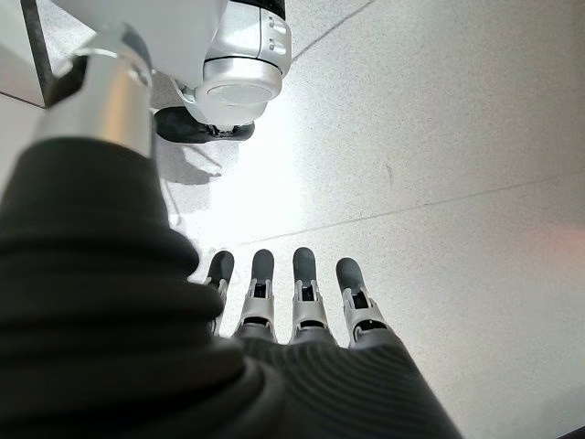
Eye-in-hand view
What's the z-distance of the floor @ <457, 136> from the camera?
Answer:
51cm
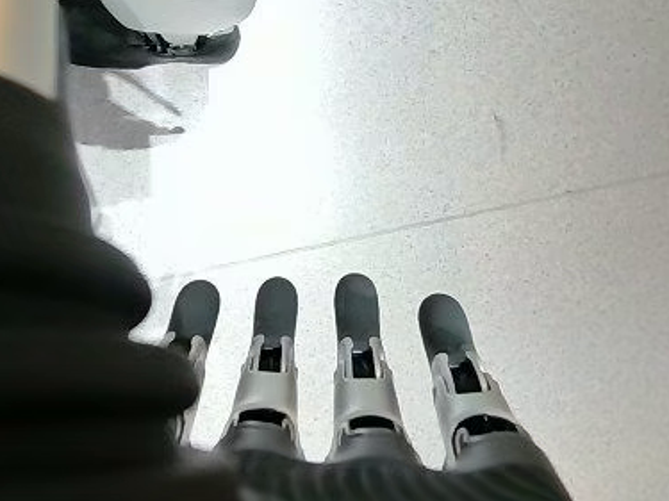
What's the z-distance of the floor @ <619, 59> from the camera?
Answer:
53cm
